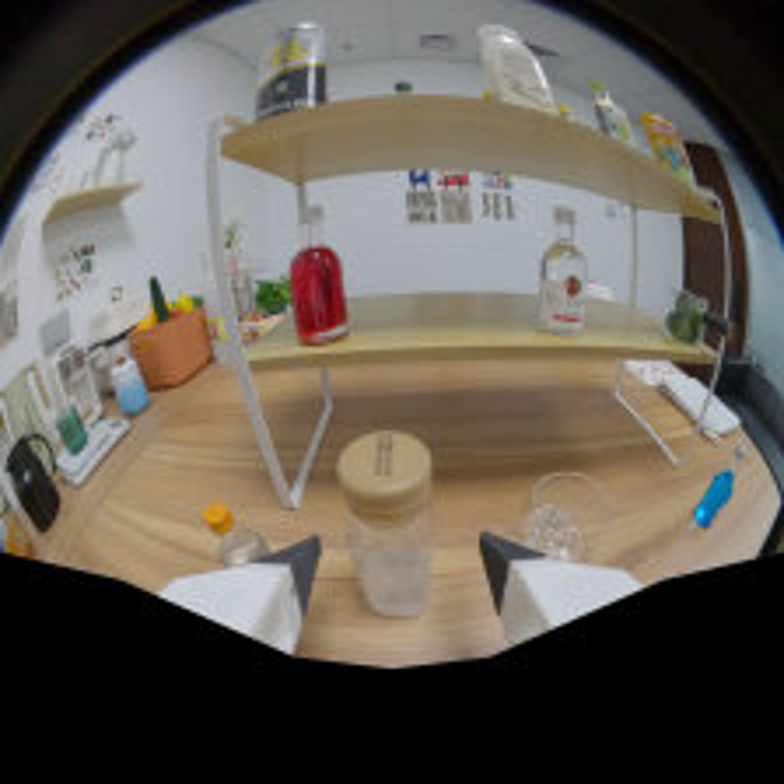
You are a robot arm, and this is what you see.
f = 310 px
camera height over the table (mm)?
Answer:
It's 226 millimetres up.
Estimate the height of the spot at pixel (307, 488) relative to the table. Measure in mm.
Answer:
It's 0 millimetres up.
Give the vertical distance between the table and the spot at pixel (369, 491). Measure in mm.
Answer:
It's 144 millimetres up.
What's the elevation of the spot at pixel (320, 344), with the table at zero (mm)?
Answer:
It's 160 millimetres up.
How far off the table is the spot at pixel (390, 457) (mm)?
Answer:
Its height is 146 millimetres.
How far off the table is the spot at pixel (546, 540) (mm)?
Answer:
It's 69 millimetres up.
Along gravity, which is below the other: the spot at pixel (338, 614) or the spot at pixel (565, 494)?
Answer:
It's the spot at pixel (338, 614).
